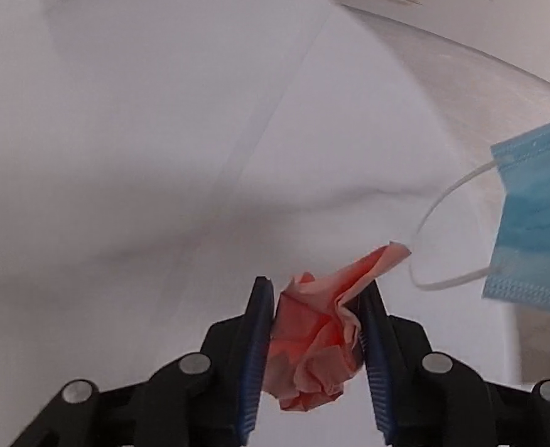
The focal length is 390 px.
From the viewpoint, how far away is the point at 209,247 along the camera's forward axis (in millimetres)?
246

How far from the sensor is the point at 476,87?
1.53 metres

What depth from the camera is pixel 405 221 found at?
0.869 feet

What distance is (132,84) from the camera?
0.32 metres

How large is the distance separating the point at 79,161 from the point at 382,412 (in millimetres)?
278

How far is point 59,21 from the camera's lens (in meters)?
0.37

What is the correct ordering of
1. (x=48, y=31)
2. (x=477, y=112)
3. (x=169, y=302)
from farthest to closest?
(x=477, y=112)
(x=48, y=31)
(x=169, y=302)

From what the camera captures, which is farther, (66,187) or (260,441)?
(66,187)

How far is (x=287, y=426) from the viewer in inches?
7.67

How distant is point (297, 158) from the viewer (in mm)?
285

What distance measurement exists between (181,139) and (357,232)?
15.0cm

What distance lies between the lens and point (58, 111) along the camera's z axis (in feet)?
0.97

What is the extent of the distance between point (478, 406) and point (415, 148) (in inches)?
10.56

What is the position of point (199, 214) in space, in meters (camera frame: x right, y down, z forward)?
(-0.051, -0.006, 0.257)

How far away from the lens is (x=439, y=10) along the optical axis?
5.062 ft

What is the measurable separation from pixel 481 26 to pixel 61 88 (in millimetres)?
1903

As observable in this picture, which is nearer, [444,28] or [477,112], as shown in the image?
[477,112]

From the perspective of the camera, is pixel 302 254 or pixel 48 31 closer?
pixel 302 254

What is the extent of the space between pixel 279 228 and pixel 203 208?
53 mm

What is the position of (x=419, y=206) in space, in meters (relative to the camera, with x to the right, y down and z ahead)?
(0.107, -0.012, 0.272)

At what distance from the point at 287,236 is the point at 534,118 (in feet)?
5.89

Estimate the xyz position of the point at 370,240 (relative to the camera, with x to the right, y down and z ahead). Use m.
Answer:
(0.064, 0.012, 0.256)

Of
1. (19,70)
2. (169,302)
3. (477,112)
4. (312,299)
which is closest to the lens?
(312,299)
